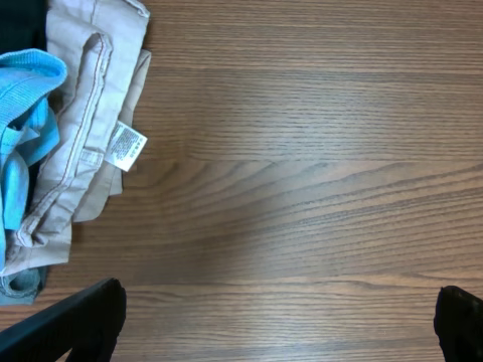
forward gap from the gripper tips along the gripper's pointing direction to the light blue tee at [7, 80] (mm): 119
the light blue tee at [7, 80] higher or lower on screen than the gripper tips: higher
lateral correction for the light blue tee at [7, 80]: left
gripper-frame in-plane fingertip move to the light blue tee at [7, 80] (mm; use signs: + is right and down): [-156, -43]
